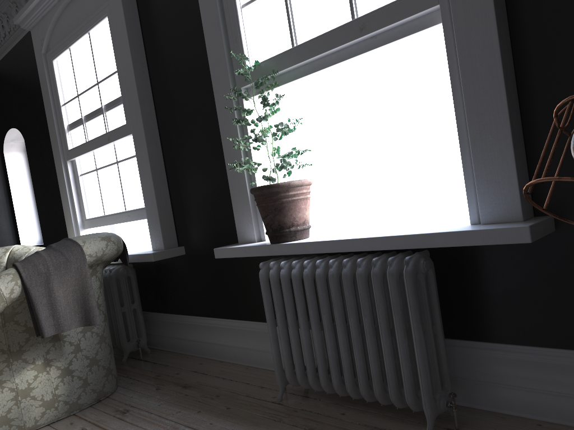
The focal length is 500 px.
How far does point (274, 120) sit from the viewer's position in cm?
347

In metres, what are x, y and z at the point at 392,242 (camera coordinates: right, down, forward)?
(0.49, 0.08, 2.32)

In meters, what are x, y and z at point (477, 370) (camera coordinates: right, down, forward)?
(0.93, 0.71, 2.42)

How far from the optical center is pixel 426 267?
2.24 m

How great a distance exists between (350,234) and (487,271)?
741 mm

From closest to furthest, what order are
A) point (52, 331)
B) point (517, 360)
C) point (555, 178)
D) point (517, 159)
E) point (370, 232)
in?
point (555, 178) → point (517, 159) → point (517, 360) → point (370, 232) → point (52, 331)

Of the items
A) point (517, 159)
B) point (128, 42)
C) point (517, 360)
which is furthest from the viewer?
point (128, 42)

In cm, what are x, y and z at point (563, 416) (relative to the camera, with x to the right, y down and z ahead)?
(120, 83, 215)

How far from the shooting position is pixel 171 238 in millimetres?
4059

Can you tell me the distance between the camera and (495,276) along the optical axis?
2311 mm

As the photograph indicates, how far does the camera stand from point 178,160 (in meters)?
3.93

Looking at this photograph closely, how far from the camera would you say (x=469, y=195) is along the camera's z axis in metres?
2.23

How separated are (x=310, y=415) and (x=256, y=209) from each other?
1304 mm

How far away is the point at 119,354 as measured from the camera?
4.56 meters

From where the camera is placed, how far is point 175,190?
4019 millimetres

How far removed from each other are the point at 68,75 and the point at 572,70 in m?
4.43

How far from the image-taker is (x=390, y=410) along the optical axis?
255cm

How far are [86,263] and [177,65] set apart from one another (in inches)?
64.5

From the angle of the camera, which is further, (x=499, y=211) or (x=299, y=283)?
(x=299, y=283)

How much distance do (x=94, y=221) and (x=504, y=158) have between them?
4.07 meters

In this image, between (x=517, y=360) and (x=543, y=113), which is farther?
(x=517, y=360)

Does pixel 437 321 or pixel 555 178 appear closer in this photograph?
pixel 555 178

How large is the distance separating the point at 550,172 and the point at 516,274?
1.55 feet
